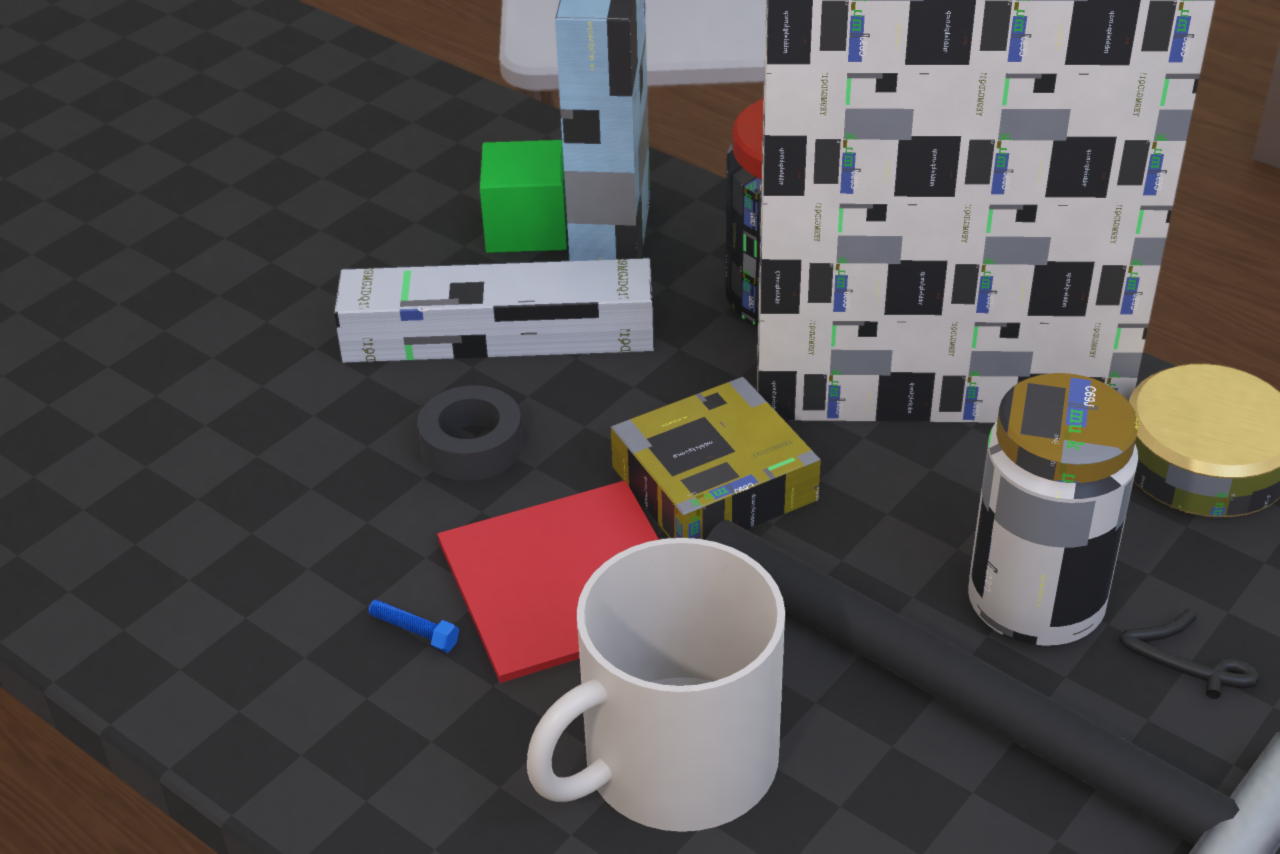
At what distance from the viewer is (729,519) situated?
35.02 inches

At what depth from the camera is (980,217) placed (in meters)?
0.87

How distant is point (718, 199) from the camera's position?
111.8 centimetres

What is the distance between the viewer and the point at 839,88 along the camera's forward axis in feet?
2.71

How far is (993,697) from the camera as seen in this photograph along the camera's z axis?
78.8 centimetres

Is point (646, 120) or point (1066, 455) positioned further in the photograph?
point (646, 120)

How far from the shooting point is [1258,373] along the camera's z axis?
7.519 ft

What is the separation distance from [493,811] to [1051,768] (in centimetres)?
24.2

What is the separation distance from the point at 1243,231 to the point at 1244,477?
5.764ft

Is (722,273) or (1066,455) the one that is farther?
(722,273)

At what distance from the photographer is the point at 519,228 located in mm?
1070

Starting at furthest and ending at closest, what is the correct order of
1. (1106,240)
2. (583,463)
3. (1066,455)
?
(583,463) > (1106,240) > (1066,455)

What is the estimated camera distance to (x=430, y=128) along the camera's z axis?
118.7cm

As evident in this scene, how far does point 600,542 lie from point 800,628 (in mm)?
109

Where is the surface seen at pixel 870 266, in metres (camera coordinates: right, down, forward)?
(0.113, -0.079, 0.893)

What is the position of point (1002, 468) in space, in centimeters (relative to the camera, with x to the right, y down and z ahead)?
(15.7, 1.8, 78.5)

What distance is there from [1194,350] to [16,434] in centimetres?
171.8
